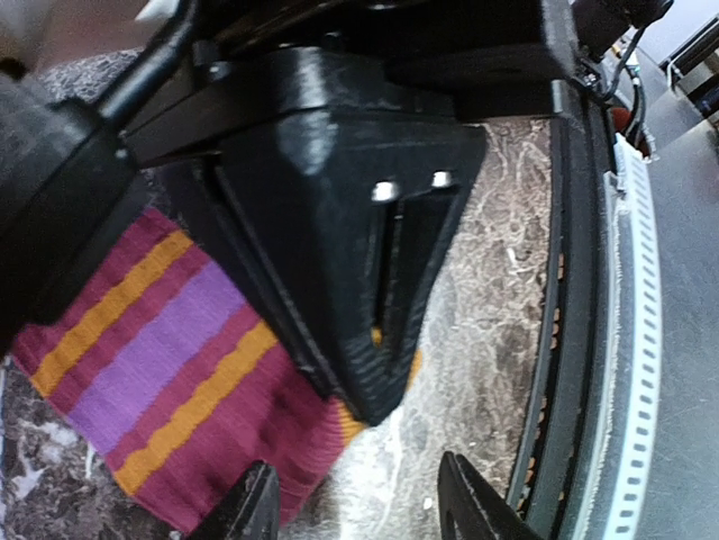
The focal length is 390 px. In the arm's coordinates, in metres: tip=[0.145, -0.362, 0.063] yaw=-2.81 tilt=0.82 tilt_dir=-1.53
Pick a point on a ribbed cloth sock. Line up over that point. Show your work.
Ribbed cloth sock: pixel (161, 365)
Where the gripper would land: (314, 451)
Offset right in the image ≈ -0.058 m
Offset up in the image ≈ 0.029 m
Image right, in the arm's axes = (cos(yaw), sin(yaw)) = (cos(-2.81), sin(-2.81)) = (-0.946, -0.326)
Image up, in the arm's axes = (-sin(yaw), cos(yaw)) = (0.326, -0.946)
Move = offset right × image right + offset up × image up = -0.058 × (-0.946, -0.326) + 0.029 × (0.326, -0.946) = (0.064, -0.009) m
Goal = tip + move = (0.145, -0.362) + (0.064, -0.009) = (0.209, -0.371) m
Distance to move = √(0.064² + (-0.009)²) = 0.065 m
Lined up before moving (within 0.02 m)? 0.065 ≥ 0.02, so no
